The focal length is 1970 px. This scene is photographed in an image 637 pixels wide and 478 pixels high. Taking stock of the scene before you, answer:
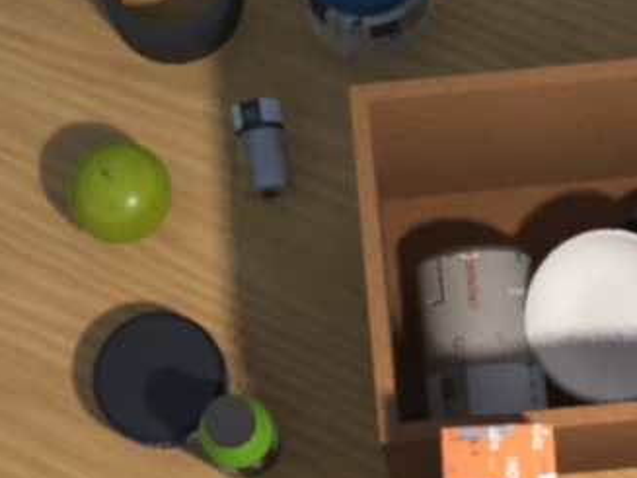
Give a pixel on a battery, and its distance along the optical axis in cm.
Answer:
(263, 149), 128.6 cm

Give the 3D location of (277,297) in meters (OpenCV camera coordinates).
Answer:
(-0.027, 0.038, 1.296)

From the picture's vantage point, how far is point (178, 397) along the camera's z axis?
49.17 inches

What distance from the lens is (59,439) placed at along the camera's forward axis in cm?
128.3

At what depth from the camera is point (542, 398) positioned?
1.213 meters

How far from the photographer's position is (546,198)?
129.7 centimetres

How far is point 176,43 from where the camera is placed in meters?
1.299

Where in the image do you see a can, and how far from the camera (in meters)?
(158,379), 1.252 meters

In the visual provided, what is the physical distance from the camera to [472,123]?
1.152 m

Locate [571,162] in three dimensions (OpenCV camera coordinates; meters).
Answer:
(0.161, -0.048, 1.252)

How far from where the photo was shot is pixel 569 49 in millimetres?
1324

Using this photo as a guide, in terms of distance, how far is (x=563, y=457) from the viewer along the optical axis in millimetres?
1172
